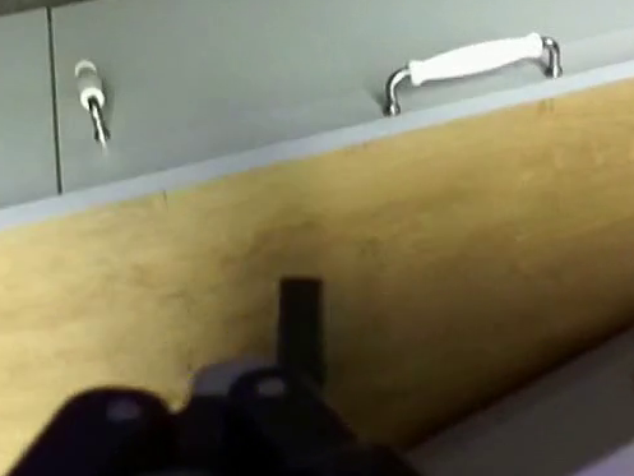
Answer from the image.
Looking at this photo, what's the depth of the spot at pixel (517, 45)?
Depth: 672 millimeters.
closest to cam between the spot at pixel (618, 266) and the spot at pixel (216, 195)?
The spot at pixel (216, 195) is the nearer one.
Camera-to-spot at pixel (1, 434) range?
560 millimeters from the camera.
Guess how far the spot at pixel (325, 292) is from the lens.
Around 589 millimeters.
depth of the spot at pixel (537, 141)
590 millimeters.
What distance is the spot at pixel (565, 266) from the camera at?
I'd estimate 635 millimeters.
